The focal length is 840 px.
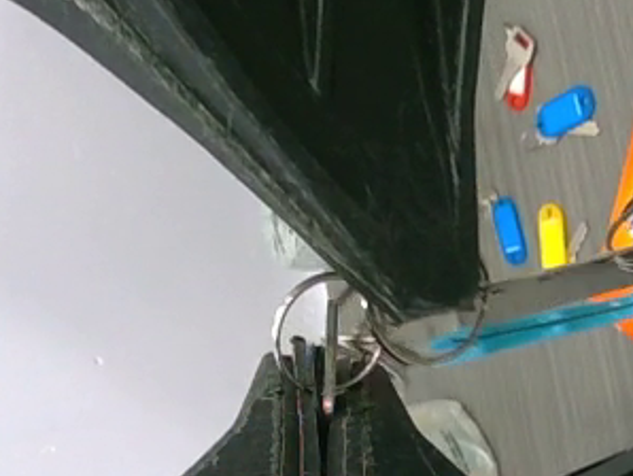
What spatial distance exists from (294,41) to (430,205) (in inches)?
1.12

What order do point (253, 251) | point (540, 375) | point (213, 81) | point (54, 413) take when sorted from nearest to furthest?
1. point (213, 81)
2. point (540, 375)
3. point (54, 413)
4. point (253, 251)

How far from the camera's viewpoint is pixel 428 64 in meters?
0.12

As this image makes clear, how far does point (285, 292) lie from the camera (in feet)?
2.80

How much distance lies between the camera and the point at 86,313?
2.534ft

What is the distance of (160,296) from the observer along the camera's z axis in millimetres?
801

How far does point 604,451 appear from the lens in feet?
1.74

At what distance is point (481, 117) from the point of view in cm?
58.5

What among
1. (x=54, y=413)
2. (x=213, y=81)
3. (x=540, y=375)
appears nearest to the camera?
(x=213, y=81)

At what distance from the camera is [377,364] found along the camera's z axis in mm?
133

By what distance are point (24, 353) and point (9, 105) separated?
0.22 m

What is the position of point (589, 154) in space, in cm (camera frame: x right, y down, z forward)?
(16.5, -5.1, 49.9)

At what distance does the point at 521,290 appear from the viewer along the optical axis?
0.13m

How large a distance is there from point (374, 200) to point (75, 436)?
0.71 meters

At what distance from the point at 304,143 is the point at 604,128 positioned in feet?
1.39

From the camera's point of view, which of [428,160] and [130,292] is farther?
[130,292]

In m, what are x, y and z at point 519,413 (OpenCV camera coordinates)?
(0.149, 0.128, 0.602)

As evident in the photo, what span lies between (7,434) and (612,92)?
573mm

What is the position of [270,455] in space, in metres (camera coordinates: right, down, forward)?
(-0.005, 0.025, 0.095)

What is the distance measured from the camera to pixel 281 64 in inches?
4.05

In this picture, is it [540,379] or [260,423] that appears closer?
[260,423]

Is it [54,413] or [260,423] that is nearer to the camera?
[260,423]

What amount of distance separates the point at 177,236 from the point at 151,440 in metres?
0.20
